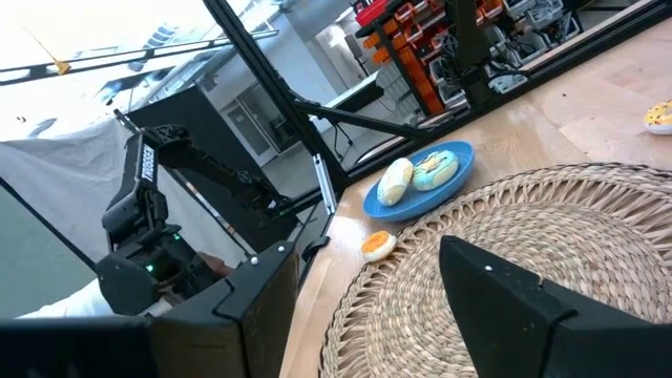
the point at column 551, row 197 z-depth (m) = 0.35
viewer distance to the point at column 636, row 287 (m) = 0.23
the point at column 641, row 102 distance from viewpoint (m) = 0.41
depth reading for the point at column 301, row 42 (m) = 4.51
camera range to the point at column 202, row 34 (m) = 4.07
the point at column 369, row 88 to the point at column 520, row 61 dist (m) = 1.29
